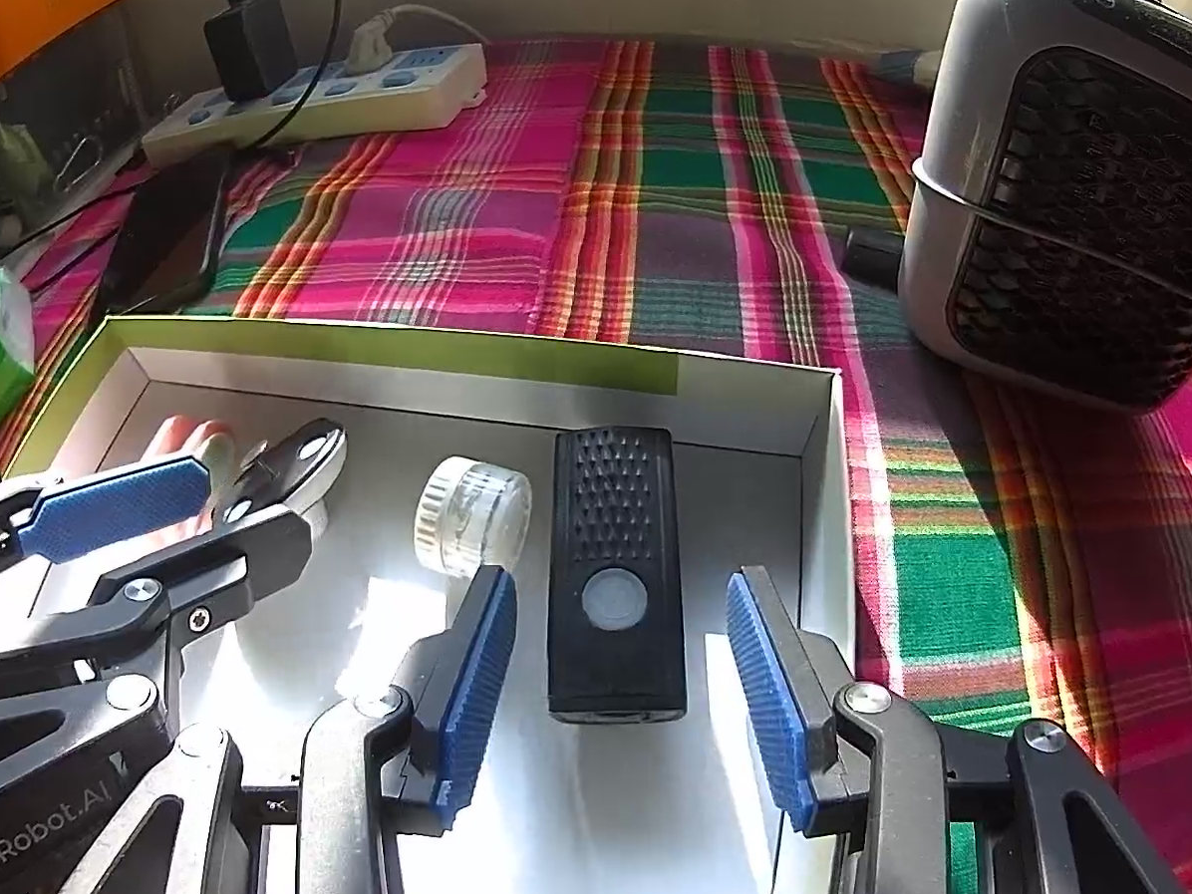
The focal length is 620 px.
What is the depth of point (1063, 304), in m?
0.137
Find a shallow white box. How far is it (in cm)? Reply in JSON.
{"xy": [421, 368], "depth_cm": 15.6}
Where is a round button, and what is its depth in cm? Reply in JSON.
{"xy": [614, 601], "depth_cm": 11.8}
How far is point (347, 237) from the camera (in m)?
0.233
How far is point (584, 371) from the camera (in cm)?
14.7
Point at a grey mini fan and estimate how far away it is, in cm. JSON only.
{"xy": [1088, 177], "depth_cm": 11.1}
